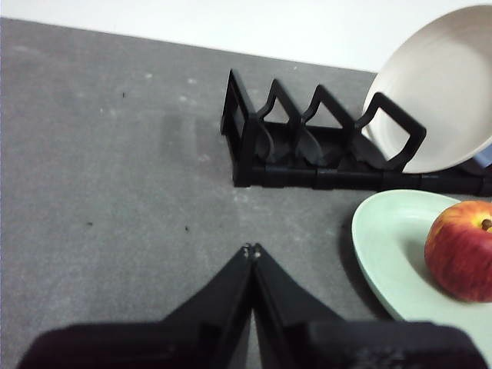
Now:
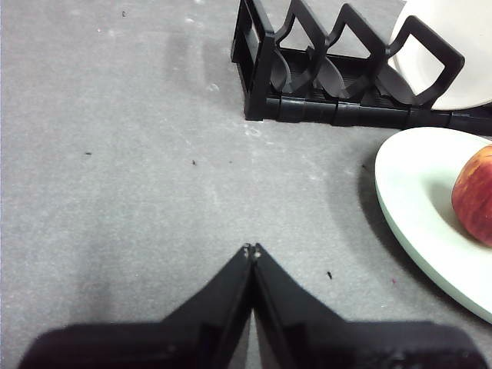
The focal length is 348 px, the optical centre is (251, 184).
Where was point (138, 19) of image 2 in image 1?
[137, 99]
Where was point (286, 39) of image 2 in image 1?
[269, 114]
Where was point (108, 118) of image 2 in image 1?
[109, 189]
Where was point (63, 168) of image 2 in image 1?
[66, 238]
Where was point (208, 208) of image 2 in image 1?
[200, 271]
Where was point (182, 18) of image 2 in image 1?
[177, 97]
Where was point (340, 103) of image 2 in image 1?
[319, 169]
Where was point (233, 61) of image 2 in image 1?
[222, 133]
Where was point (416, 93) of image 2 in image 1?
[388, 158]
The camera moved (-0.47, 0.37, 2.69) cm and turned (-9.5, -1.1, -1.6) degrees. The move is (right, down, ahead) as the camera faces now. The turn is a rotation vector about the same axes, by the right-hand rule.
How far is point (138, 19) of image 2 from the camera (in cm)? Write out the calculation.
Match in image 1: (137, 99)
Lens distortion: small
Corrected for the turn = (137, 99) rotated by (9.5, 1.1, 1.6) degrees = (141, 32)
Shift in y = 32 - 19 = 13 px
Pixels from centre = 32 - 184 = -152 px
Depth = (focal length * move down - pixels from centre * move ahead) / shift = (348 * 0.37 - (-152) * 2.69) / 13 = (128.76 - (-408.88)) / 13 = 537.64 / 13 = 41.4 cm
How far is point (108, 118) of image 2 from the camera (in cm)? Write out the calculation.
Match in image 1: (109, 189)
Lens distortion: small
Corrected for the turn = (109, 189) rotated by (9.5, 1.1, 1.6) degrees = (116, 127)
Shift in y = 127 - 118 = 9 px, too small to triangulate
Depth by eye ~ 27.8 cm
